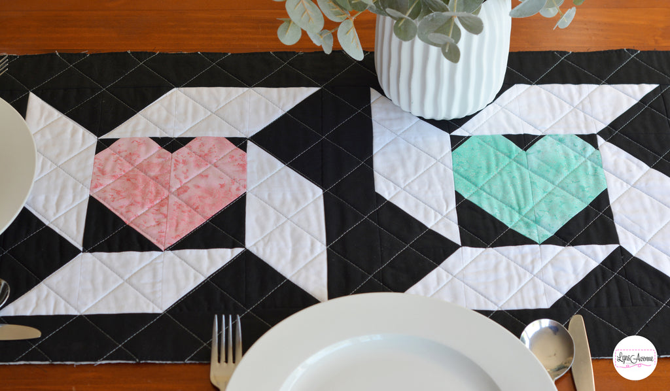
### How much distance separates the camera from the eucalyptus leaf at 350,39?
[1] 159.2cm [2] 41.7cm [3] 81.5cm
3

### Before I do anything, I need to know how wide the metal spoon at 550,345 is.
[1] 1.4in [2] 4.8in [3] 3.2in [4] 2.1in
1

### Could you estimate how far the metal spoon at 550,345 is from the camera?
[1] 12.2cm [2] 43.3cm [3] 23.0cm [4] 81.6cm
4

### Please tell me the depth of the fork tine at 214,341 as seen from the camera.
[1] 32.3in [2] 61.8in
1

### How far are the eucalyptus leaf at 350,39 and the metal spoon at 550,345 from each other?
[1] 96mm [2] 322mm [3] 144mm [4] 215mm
2

